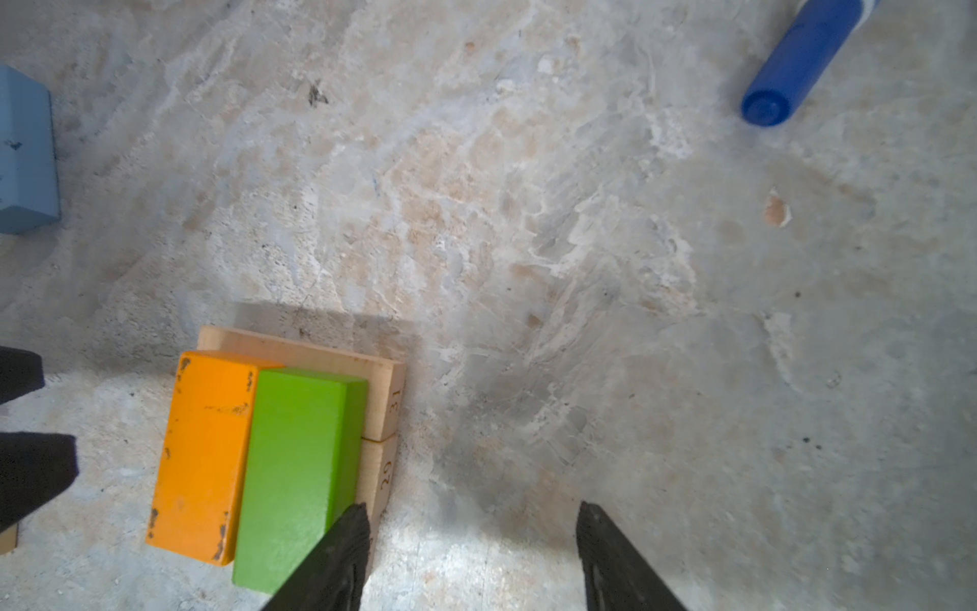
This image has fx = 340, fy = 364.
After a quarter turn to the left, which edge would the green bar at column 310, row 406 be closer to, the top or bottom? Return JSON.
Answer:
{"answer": "bottom"}
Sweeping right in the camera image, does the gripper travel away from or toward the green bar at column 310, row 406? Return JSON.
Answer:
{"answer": "away from"}
